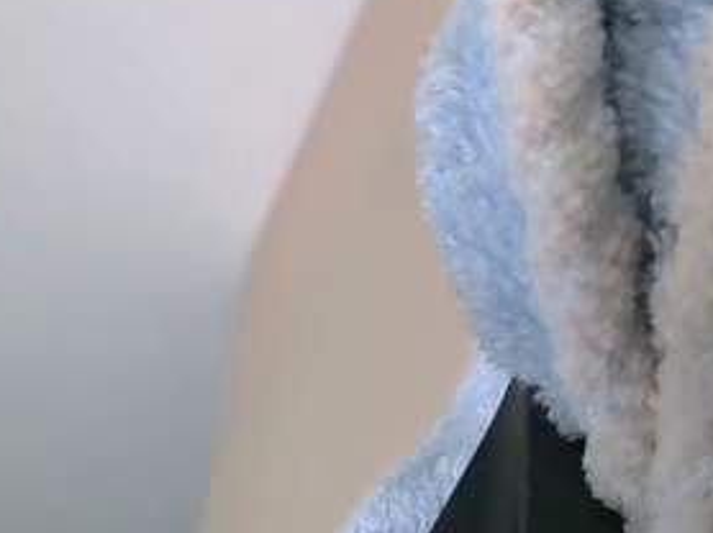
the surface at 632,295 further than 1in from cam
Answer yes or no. yes
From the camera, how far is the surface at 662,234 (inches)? approx. 2.3in
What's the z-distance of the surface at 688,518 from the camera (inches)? approx. 2.2in
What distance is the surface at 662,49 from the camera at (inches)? approx. 2.4in
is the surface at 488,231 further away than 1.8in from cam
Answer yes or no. yes
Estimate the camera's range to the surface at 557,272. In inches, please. approx. 2.4in
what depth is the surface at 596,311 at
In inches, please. approx. 2.4in
